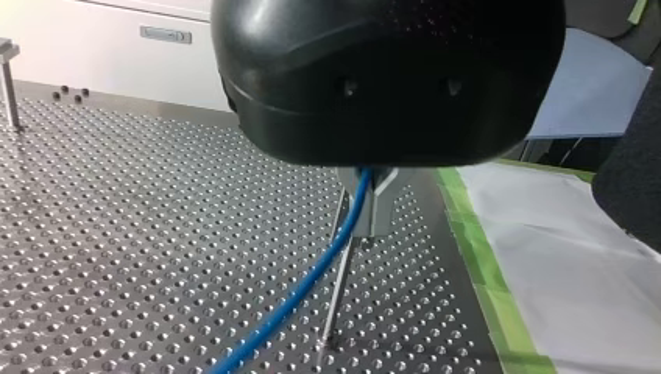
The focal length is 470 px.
Tell me the distance from the camera to the thin upright post at column 337, row 296. Give it in inches.
Answer:
around 14.4 inches
in the picture how much farther away the spot at column 284, row 228 is than the spot at column 309, row 323
Give it in inches.
Answer:
around 4.4 inches
is the spot at column 633, row 329 nearer to camera compared to the spot at column 279, row 304
Write 1 for yes and 0 for no.
Answer:
0
Guess how far the spot at column 69, row 42 is from the lens. Give it in inches.
Answer:
around 44.1 inches
What's the depth to the spot at column 27, row 265 in inches?
Answer:
around 15.9 inches
Report the point-to-point distance between the thin upright post at column 337, row 296 and the spot at column 633, row 329. Give it in inches.
Answer:
around 13.5 inches
